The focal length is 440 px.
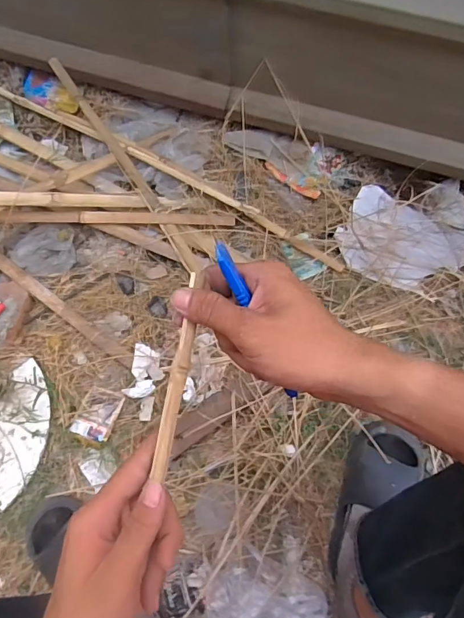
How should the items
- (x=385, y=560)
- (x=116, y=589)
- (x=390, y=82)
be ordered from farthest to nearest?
(x=390, y=82) → (x=385, y=560) → (x=116, y=589)

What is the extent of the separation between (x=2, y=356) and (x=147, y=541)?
66.2 centimetres

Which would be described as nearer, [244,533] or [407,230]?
[244,533]

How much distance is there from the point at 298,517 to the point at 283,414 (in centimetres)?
17.7

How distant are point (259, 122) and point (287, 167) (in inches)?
4.30

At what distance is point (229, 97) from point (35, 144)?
1.404 feet

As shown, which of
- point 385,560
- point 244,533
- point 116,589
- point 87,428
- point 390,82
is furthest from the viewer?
point 390,82

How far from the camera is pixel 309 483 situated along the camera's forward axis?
77.0 centimetres

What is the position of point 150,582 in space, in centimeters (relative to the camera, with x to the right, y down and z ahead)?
(-5.5, 18.4, 28.6)

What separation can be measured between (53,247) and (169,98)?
1.393ft

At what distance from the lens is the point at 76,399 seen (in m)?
0.805

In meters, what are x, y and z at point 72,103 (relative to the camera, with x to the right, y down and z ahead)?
(-0.360, -0.460, 1.025)

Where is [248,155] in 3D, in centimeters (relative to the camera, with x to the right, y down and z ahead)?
(3.5, -32.4, 96.9)

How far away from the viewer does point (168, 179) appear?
3.081ft

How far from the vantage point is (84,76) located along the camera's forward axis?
3.383 ft

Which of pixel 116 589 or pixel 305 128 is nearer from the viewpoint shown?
pixel 116 589

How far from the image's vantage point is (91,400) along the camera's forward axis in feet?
2.658

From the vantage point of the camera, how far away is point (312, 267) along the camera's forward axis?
2.991ft

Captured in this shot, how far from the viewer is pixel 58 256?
0.893m

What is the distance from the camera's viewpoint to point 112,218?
0.896 metres

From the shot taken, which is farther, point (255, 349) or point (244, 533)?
point (244, 533)

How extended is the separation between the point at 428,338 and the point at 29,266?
2.585 feet

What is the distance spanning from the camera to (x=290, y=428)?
2.521ft
